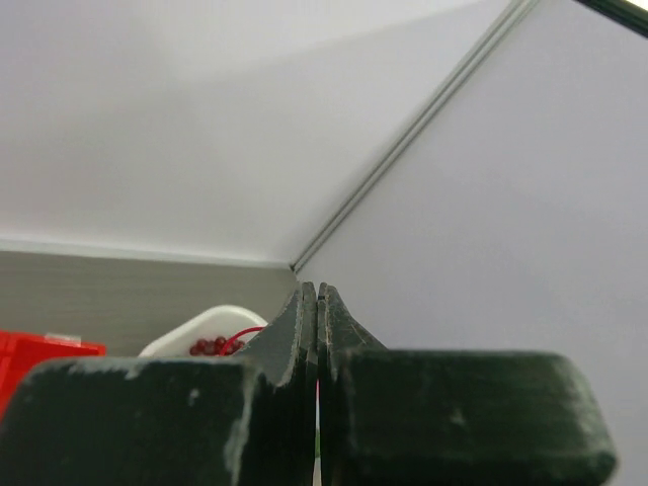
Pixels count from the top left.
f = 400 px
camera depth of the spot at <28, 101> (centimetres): 56.2
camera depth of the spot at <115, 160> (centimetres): 69.5
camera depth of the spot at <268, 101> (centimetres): 75.6
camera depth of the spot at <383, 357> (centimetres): 3.6
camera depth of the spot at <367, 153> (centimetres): 100.3
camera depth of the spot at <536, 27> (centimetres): 85.6
